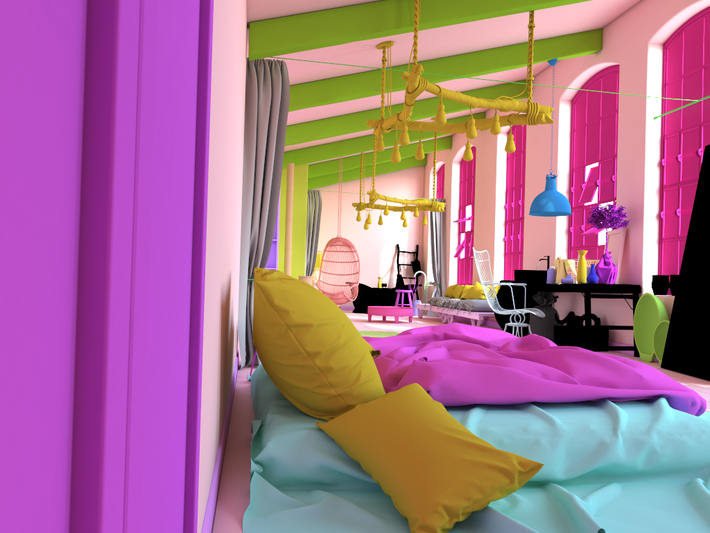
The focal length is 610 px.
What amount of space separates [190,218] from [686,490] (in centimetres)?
217

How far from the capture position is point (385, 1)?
541 cm

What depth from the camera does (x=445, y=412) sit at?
2.21 m

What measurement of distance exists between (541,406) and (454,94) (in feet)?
11.2

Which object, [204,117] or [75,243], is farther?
[204,117]

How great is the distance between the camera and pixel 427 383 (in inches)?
102

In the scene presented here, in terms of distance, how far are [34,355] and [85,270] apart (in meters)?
0.10

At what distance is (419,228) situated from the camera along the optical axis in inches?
633

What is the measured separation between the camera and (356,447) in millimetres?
2143

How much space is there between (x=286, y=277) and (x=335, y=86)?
5117mm

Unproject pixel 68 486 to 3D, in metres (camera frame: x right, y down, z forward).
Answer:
(-0.21, 0.15, 0.44)

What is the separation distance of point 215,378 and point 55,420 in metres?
1.69

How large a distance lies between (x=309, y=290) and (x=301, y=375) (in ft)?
1.15

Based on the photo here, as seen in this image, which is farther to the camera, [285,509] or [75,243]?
[285,509]

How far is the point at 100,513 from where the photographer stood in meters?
0.45

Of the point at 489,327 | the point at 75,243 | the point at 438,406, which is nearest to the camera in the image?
the point at 75,243

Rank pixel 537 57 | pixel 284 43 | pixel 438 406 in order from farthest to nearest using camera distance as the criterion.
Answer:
1. pixel 537 57
2. pixel 284 43
3. pixel 438 406

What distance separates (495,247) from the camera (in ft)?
37.2

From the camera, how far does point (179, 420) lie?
3.78ft

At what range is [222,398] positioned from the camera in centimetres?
267

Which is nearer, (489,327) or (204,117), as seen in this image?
(204,117)

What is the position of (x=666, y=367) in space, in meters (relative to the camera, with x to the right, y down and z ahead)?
(3.01, 0.90, 5.93)

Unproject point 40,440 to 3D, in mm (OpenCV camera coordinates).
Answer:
(-194, 103, 379)
